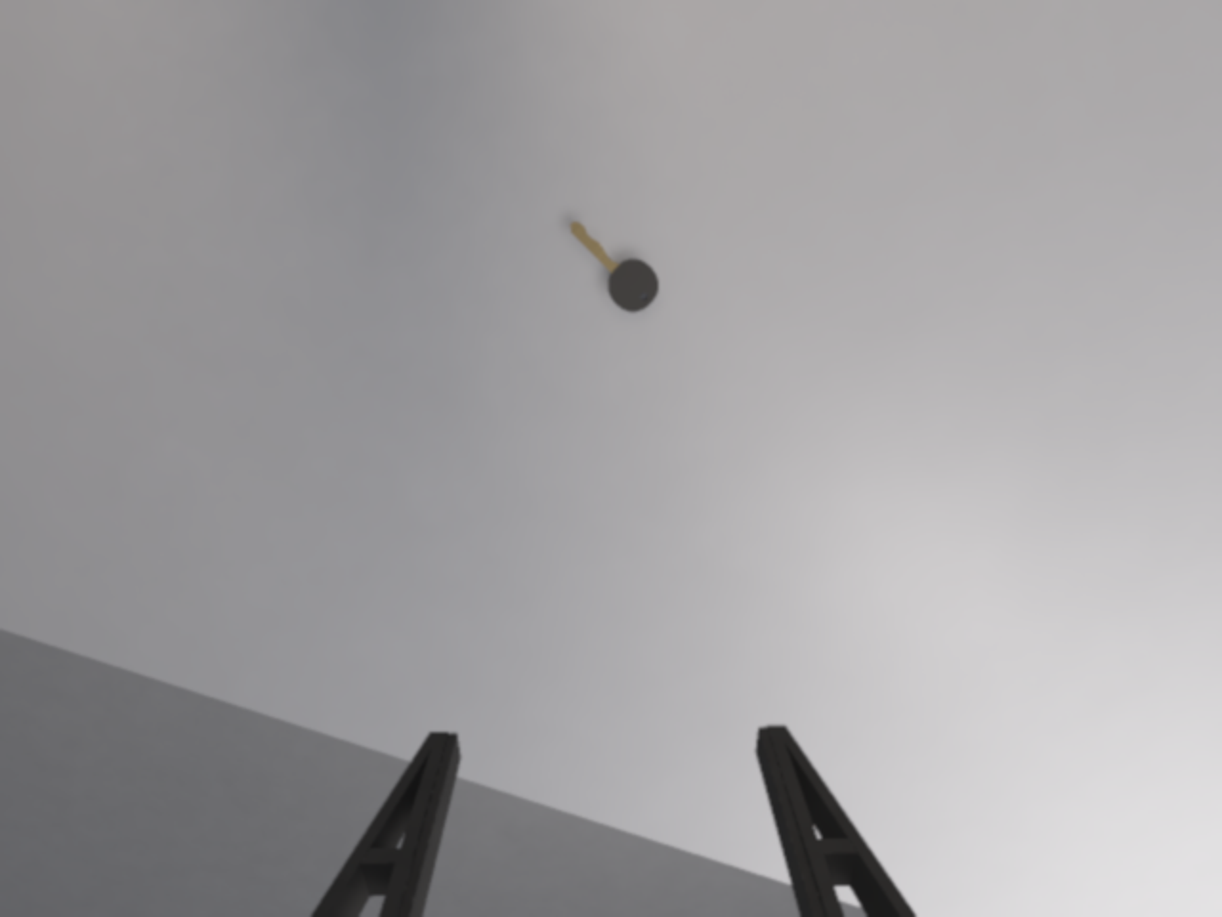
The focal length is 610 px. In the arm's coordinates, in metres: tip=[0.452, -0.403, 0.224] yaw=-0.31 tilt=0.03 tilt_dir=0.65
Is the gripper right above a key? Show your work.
Key: at (623, 276)
Going straight down, the gripper lands at: (594, 364)
Gap right in the image ≈ 0.017 m
Gap up in the image ≈ 0.049 m
Image right, in the arm's axes = (cos(yaw), sin(yaw)) = (cos(-0.31), sin(-0.31)) = (0.952, -0.305)
Image up, in the arm's axes = (-sin(yaw), cos(yaw)) = (0.305, 0.952)
Move = gap right · image right + gap up · image up = 0.017 · (0.952, -0.305) + 0.049 · (0.305, 0.952) = (0.031, 0.041) m
New position = tip + move = (0.452, -0.403) + (0.031, 0.041) = (0.483, -0.362) m
Length of the move = √(0.031² + 0.041²) = 0.051 m
Lined up (within 0.02 m)? 0.051 ≥ 0.02, so no
